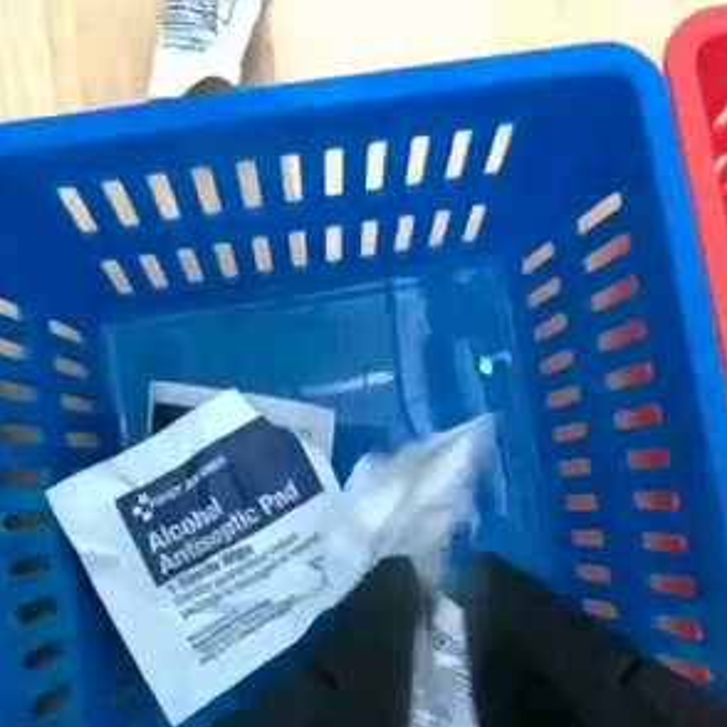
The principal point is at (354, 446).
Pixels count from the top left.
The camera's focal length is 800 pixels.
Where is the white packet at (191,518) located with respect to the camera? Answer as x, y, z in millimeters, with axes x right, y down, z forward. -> [-29, 13, 143]
